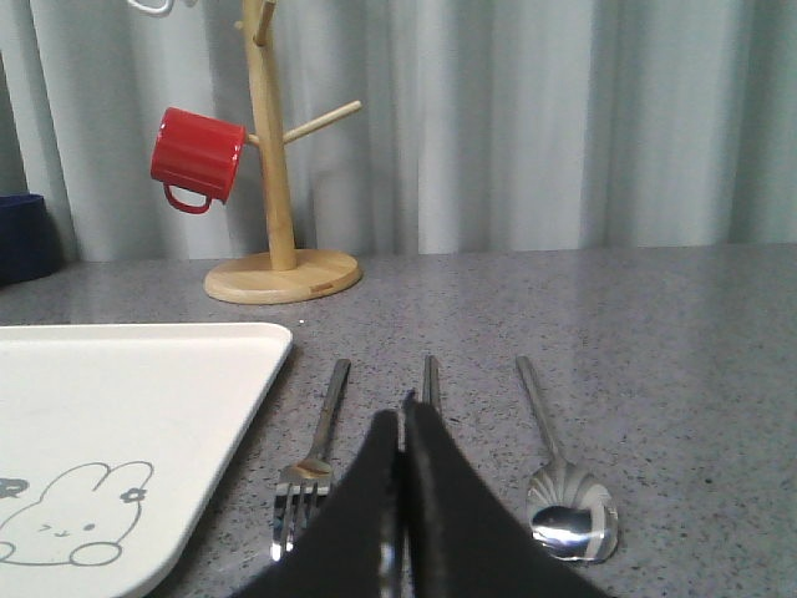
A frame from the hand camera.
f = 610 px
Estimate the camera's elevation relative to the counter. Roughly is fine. 181 millimeters
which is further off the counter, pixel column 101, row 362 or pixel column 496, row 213 pixel column 496, row 213
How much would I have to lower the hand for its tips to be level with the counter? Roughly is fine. 114 millimeters
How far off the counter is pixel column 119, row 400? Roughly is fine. 0 millimeters
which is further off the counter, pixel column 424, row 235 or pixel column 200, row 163 pixel column 200, row 163
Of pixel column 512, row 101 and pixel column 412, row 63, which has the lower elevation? pixel column 512, row 101
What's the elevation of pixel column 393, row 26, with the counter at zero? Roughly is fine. 232 millimeters
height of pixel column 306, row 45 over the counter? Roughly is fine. 217 millimeters
